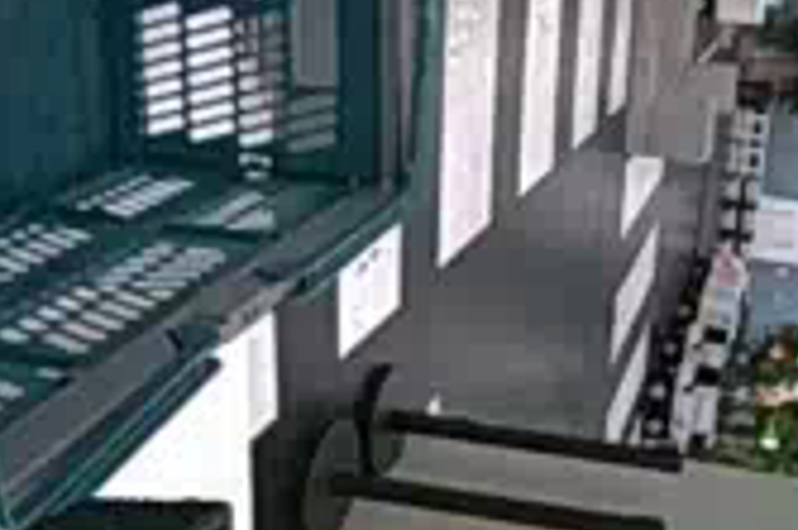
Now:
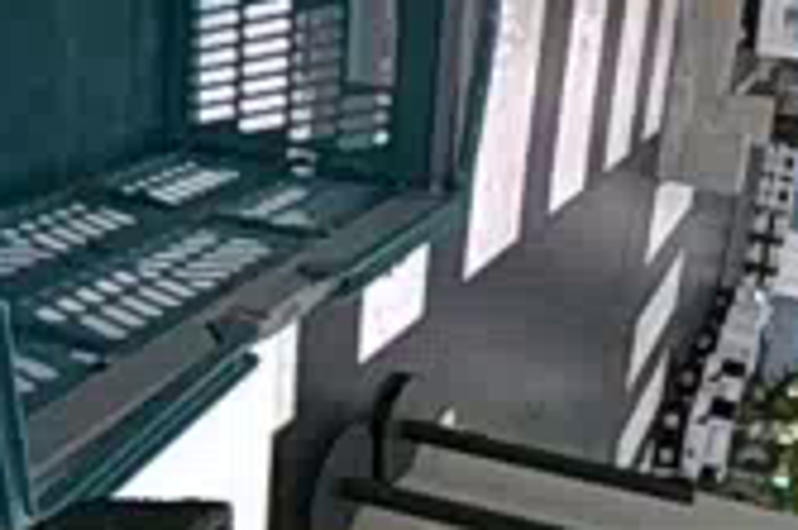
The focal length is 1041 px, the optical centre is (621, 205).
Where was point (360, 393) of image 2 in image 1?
[343, 388]
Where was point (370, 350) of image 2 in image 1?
[350, 345]
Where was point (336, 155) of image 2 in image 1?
[288, 157]
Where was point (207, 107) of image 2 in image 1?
[156, 119]
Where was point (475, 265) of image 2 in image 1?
[449, 252]
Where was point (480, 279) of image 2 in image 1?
[455, 266]
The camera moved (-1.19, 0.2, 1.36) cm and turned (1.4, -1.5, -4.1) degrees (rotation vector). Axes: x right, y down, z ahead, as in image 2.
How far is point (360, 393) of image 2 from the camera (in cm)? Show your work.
In image 1: (343, 388)
Lens distortion: small
Without the rotation = (343, 388) rotated by (-1.4, 1.5, 4.1) degrees = (358, 394)
Parallax in x = 358 - 360 = -2 px, too small to triangulate
Depth ~ 274.1 cm
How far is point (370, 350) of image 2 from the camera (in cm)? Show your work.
In image 1: (350, 345)
Lens distortion: small
Without the rotation = (350, 345) rotated by (-1.4, 1.5, 4.1) degrees = (368, 351)
Parallax in x = 368 - 370 = -2 px, too small to triangulate
Depth ~ 276.0 cm
